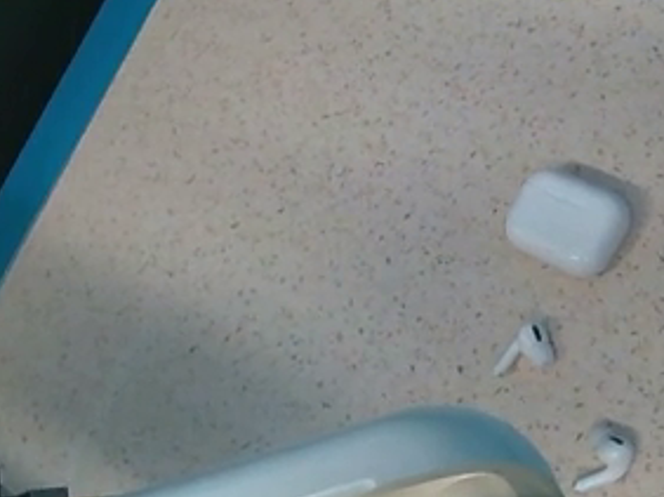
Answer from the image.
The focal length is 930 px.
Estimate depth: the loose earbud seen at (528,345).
The depth is 43 cm.

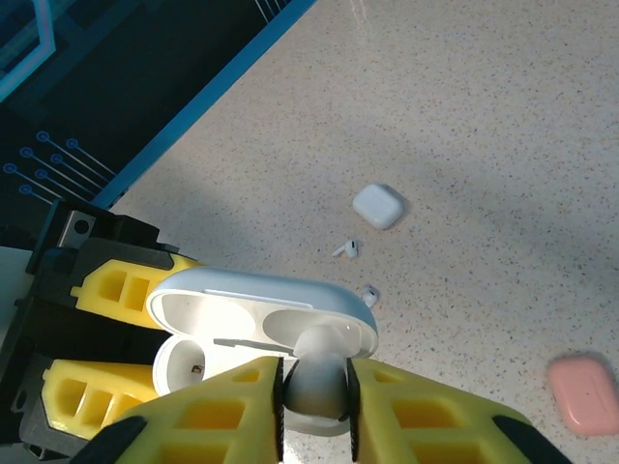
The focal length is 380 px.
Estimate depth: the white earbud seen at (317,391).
The depth is 8 cm.

